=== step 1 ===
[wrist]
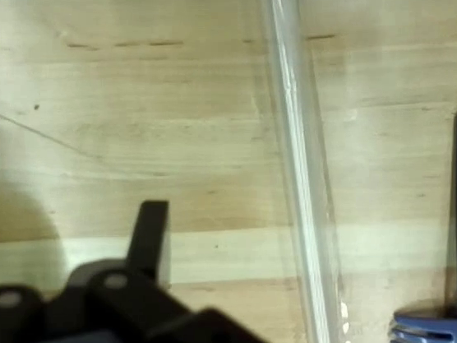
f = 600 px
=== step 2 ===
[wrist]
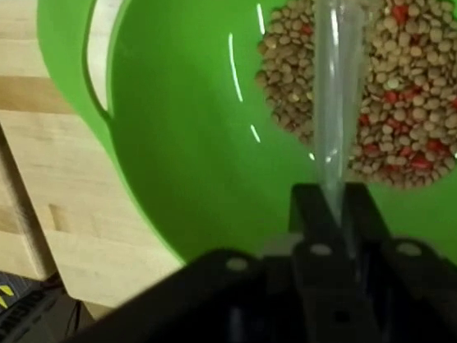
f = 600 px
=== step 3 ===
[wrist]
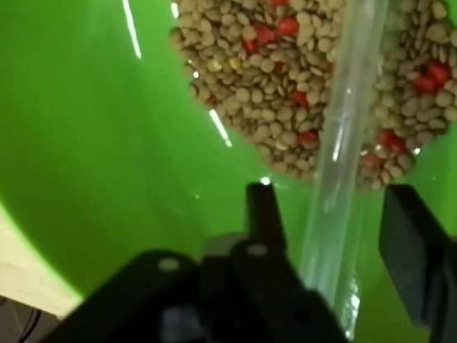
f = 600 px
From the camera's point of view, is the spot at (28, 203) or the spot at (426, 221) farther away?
the spot at (28, 203)
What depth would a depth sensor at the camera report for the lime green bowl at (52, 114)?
0.215 metres
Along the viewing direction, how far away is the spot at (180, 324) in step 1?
0.095 metres
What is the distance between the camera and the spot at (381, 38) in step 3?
0.194 metres
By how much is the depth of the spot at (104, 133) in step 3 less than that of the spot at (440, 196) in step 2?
0.057 metres
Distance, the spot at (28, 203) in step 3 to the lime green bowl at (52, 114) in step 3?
0.033 metres
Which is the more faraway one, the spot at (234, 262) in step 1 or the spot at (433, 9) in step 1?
the spot at (234, 262) in step 1
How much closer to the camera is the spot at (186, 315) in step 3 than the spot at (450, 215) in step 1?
0.155 metres
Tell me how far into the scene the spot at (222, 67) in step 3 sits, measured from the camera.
0.234 metres
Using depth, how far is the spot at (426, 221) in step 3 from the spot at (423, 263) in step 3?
0.011 metres
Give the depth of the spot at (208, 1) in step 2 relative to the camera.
0.254 metres
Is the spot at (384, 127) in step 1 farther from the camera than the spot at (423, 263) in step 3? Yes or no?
yes
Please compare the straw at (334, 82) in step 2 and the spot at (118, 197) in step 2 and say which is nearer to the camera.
the straw at (334, 82) in step 2
